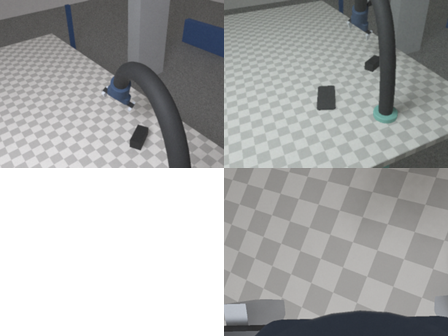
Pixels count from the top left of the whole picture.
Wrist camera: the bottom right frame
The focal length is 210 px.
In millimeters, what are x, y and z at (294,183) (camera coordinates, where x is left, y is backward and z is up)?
(69, -397, 116)

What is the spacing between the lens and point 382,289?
0.290 metres

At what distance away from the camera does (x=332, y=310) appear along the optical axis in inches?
12.34

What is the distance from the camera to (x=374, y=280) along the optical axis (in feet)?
0.979

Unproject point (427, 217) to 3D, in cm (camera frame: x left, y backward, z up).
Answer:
(-12.7, -28.8, 4.7)

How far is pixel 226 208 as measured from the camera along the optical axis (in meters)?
0.451

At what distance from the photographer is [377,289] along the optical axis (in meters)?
0.293

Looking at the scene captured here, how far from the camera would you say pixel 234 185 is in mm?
456

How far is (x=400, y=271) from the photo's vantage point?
28.6cm

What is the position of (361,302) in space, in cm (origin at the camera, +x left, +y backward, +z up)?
(-3.8, -29.8, -7.3)

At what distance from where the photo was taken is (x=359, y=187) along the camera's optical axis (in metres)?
0.343

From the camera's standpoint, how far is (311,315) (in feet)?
1.068
